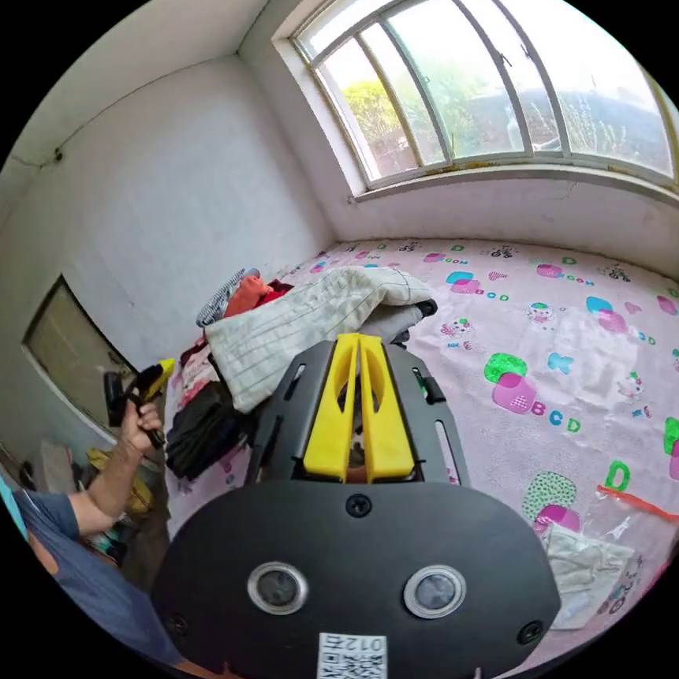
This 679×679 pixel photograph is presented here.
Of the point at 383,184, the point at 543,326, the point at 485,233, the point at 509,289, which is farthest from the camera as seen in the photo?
the point at 383,184

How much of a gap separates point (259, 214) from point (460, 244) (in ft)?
6.780

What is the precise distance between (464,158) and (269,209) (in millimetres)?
2010

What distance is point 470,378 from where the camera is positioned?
2.386 ft

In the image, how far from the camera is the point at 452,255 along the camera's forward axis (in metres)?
1.435

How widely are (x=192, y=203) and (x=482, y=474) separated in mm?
2906

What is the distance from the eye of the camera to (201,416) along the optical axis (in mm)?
385

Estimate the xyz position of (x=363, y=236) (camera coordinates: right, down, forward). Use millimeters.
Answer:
(262, -1183, 2377)

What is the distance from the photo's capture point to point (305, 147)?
188.0 centimetres

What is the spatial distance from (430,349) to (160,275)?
2.508m

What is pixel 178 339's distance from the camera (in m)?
2.074

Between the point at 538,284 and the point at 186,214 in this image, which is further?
the point at 186,214

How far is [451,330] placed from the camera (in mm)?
938

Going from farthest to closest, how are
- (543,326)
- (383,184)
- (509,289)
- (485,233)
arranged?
(383,184)
(485,233)
(509,289)
(543,326)

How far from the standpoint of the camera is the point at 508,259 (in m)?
1.115

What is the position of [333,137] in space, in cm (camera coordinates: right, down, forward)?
(-9.8, -200.8, 167.2)

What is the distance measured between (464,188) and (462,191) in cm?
3.3

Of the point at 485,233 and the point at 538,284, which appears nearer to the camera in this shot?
the point at 538,284

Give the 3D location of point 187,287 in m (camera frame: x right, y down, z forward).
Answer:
(-1.607, -0.533, 2.000)

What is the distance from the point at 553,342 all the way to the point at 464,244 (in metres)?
1.150

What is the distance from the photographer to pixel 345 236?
2595 mm

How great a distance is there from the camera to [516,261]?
106.6 cm

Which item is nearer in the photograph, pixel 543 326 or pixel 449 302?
pixel 543 326
